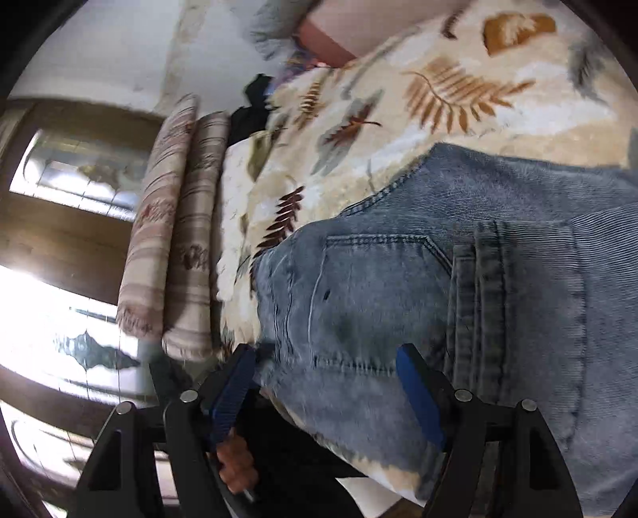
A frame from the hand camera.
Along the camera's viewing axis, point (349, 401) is 17.2 centimeters out.
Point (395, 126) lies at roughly 24.0 centimeters from the camera.
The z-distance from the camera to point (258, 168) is 56.3 centimeters.
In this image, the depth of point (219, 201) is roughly 58.3 centimeters.
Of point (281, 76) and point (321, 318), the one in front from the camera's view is point (321, 318).
